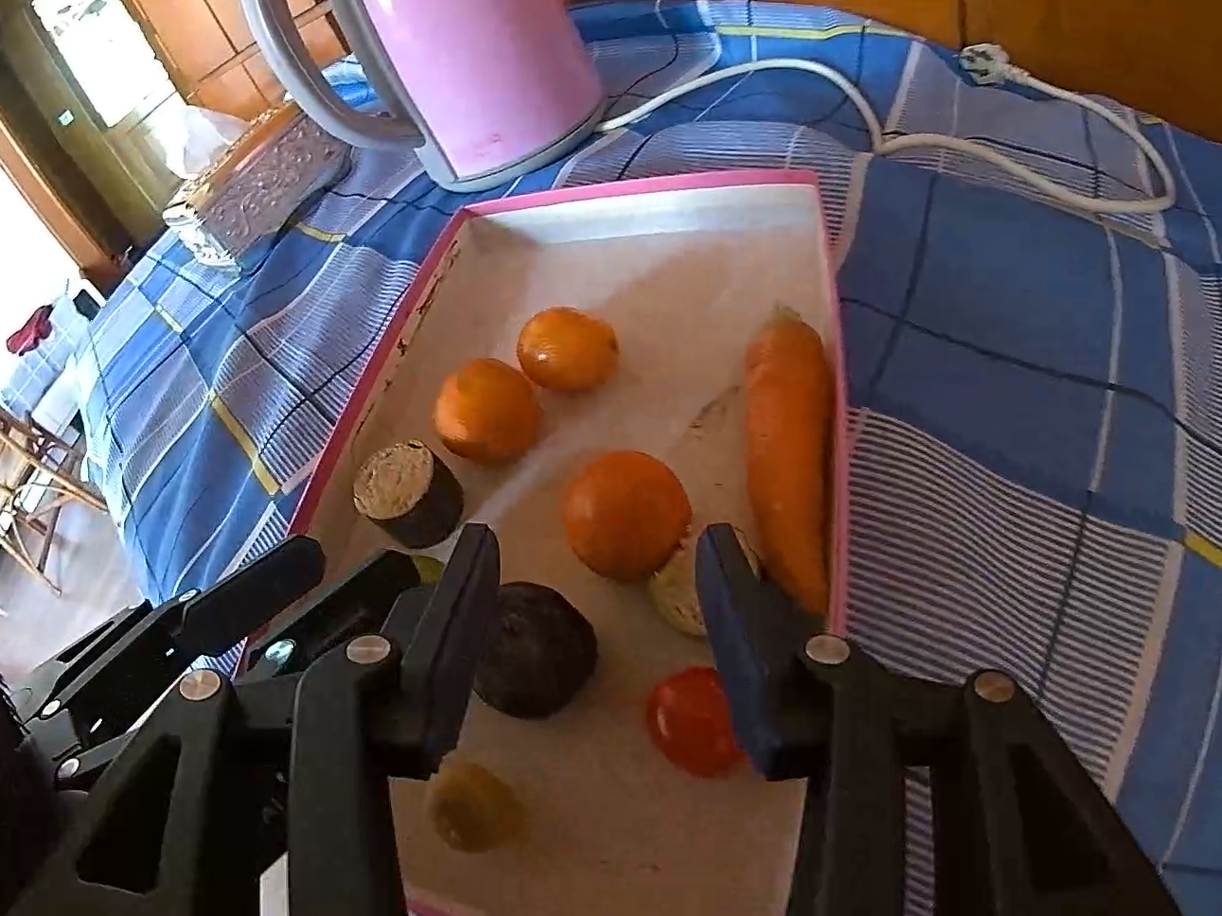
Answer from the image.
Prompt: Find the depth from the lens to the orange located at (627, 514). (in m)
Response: 0.161 m

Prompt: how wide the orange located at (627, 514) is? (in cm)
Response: 3.7 cm

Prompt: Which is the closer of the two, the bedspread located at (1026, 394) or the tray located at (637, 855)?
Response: the tray

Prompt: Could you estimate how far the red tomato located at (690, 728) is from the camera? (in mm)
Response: 128 mm

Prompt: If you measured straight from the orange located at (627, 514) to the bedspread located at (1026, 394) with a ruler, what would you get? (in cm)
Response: 15.7 cm

